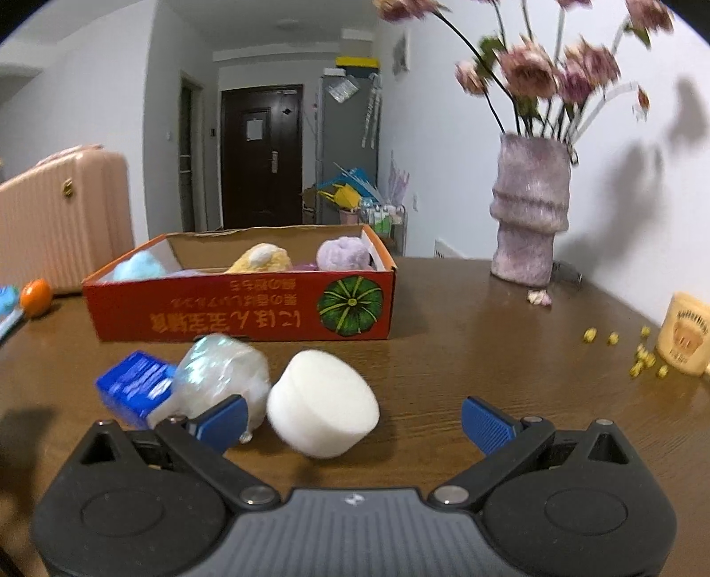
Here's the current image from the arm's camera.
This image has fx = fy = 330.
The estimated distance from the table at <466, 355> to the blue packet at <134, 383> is 11.1 inches.
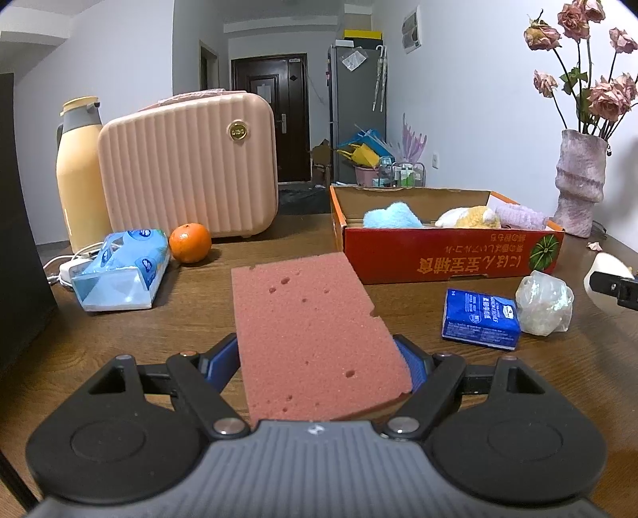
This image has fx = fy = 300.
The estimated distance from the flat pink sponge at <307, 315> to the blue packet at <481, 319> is 7.0 inches.
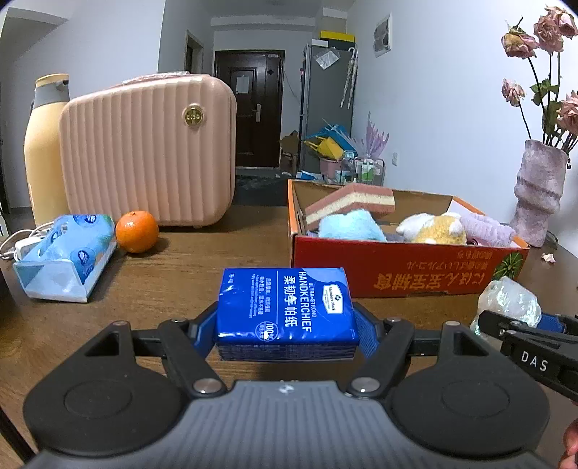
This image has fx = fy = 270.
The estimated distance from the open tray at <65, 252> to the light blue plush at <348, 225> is 12.0 inches.
